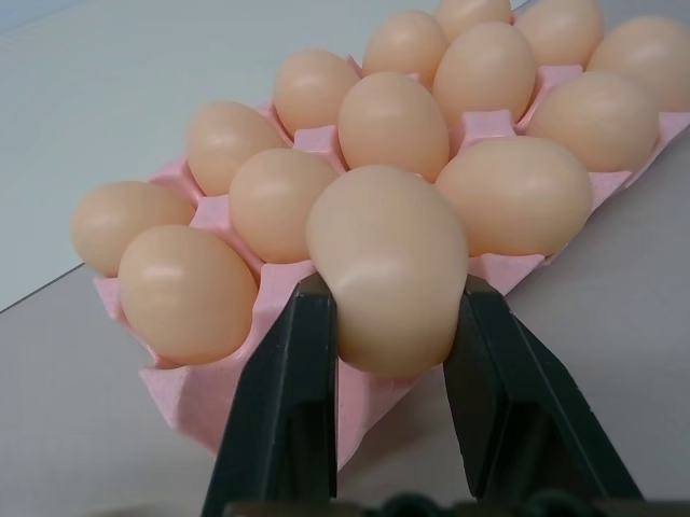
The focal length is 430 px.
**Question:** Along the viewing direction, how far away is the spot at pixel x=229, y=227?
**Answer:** 139mm.

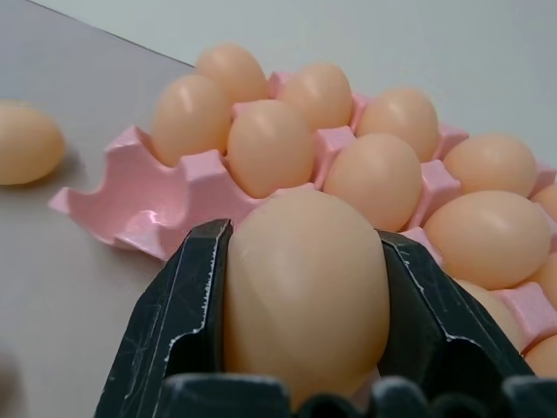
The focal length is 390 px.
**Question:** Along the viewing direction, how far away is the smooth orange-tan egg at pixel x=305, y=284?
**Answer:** 71mm.

